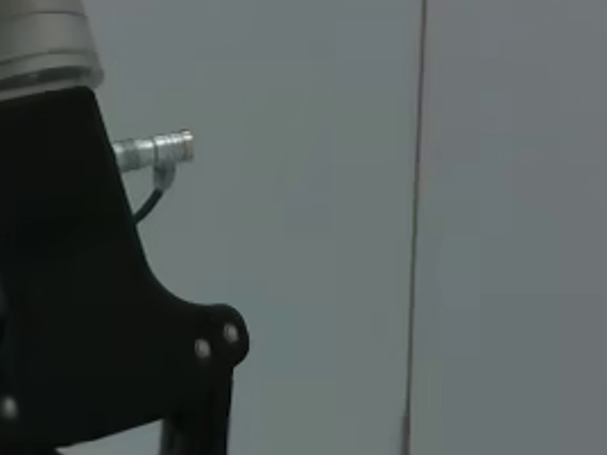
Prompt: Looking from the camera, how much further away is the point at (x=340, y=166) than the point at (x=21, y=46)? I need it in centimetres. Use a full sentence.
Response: The front-to-back separation from the point at (x=21, y=46) back to the point at (x=340, y=166) is 45 centimeters.

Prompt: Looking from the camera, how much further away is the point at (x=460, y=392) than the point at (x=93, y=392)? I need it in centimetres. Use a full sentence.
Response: The front-to-back separation from the point at (x=93, y=392) back to the point at (x=460, y=392) is 36 centimeters.

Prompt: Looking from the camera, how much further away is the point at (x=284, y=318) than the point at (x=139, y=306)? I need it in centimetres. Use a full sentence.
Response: The front-to-back separation from the point at (x=139, y=306) back to the point at (x=284, y=318) is 45 centimeters.

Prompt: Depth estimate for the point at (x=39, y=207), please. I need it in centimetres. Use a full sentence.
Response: Along the camera's viewing axis, the point at (x=39, y=207) is 34 centimeters out.

